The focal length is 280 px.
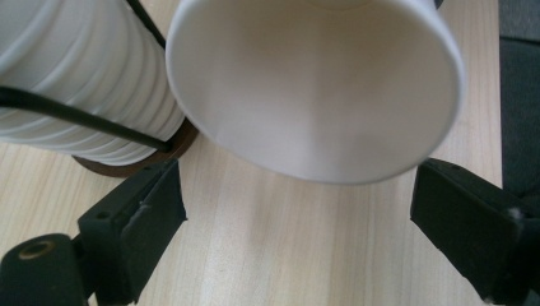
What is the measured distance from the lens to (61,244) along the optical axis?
5.5 cm

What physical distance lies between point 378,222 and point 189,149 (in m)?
0.143

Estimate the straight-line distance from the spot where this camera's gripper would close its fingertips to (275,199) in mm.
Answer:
83

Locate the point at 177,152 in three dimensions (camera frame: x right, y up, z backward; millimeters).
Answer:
(-65, 1, -194)

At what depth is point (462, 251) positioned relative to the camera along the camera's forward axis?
2.55 inches

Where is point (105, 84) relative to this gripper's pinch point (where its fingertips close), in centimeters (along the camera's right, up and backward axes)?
(-8.1, 3.7, -0.4)

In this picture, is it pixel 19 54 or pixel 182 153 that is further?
pixel 182 153

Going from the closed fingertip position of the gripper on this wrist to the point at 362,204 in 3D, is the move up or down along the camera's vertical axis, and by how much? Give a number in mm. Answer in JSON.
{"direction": "down", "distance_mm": 28}

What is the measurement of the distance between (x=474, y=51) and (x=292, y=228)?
0.187 meters

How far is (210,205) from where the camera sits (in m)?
0.194

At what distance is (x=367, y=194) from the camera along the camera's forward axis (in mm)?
190

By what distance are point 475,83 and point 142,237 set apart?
232mm

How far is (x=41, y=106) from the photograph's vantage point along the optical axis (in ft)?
0.302

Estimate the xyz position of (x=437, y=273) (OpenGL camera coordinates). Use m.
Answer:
(0.107, -0.077, -0.175)

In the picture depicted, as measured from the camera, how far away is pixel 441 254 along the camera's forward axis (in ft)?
0.583

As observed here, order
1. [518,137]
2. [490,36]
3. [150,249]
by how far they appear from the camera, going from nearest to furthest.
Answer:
[150,249] < [490,36] < [518,137]

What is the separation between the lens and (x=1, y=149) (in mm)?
210

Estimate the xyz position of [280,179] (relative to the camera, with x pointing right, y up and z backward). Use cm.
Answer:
(0.7, -1.8, -19.6)

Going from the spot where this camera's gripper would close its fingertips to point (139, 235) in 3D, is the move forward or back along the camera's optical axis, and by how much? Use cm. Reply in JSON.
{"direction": "back", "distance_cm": 4.6}

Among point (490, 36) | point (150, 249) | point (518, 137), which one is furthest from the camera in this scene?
point (518, 137)

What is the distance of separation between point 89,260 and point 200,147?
14.6 centimetres

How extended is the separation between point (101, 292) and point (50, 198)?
0.183 meters

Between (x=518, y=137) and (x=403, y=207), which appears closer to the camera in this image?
(x=403, y=207)

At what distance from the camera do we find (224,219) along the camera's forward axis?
0.192 meters

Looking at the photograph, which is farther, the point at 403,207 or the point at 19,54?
the point at 403,207

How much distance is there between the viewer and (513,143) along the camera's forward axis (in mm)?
268
